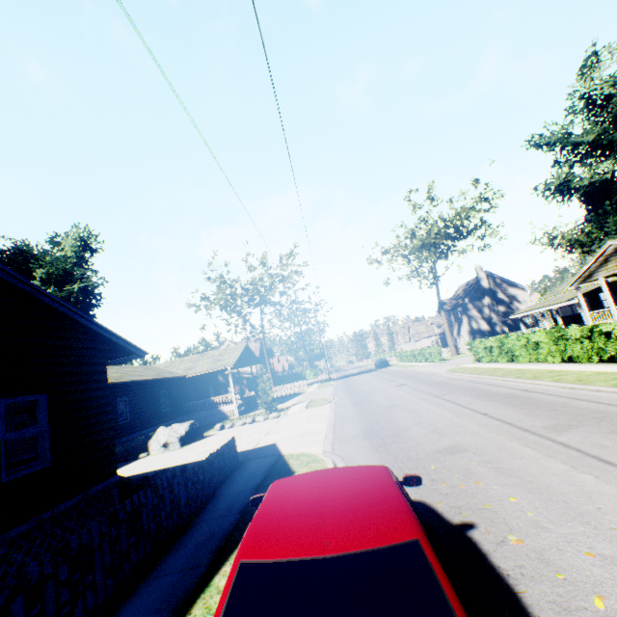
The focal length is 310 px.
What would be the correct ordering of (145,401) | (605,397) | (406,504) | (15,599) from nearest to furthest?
(406,504) < (15,599) < (605,397) < (145,401)

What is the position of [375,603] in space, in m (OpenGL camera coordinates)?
(0.38, -1.69, -1.77)

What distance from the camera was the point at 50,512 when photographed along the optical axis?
657 centimetres

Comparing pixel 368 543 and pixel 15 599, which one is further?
pixel 15 599

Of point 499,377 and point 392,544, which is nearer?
point 392,544

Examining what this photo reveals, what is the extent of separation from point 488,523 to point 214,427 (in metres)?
21.6

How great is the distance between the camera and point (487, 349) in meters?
23.3

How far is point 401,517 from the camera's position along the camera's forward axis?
2330mm

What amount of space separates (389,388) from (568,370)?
1106 centimetres

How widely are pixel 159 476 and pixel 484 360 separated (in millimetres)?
23522

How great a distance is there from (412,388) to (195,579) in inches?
700

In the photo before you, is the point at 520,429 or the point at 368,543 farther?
the point at 520,429

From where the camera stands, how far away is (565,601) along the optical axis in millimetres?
3092

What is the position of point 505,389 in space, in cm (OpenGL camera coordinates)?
(855, -353, -1338)

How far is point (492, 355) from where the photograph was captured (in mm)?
23281

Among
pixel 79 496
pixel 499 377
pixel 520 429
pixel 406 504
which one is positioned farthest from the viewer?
pixel 499 377

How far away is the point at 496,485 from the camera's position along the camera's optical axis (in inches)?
221

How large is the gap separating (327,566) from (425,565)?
623 mm

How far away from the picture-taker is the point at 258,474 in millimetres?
9062

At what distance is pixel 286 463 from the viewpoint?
31.4 feet

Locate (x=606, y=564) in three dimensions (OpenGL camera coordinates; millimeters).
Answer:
(3291, -2823, -3402)

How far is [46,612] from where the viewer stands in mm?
3658

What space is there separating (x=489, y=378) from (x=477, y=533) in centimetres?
1478
